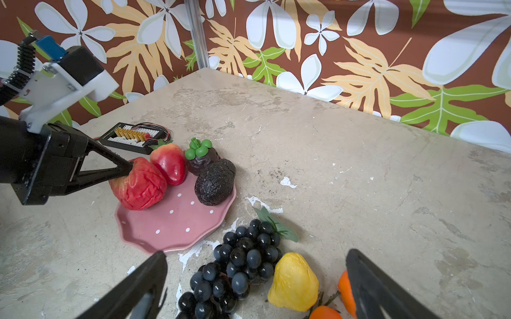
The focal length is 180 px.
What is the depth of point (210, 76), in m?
0.698
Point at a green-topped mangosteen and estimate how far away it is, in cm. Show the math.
Position in the image: (201, 154)
Endpoints: (186, 164), (211, 143)
Size in the image = √((211 − 186)² + (164 − 143)²) = 33 px
Real size ≈ 5.5 cm
Distance = focal length × real size / size in the image = 180 × 5.5 / 33 = 30.0 cm
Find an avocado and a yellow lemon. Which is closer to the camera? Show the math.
Avocado: at (215, 181), depth ≈ 27.1 cm
Yellow lemon: at (293, 290), depth ≈ 19.1 cm
Comparison: 19.1 < 27.1
Answer: yellow lemon
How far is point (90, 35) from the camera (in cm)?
48.0
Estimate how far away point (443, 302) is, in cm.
21.7
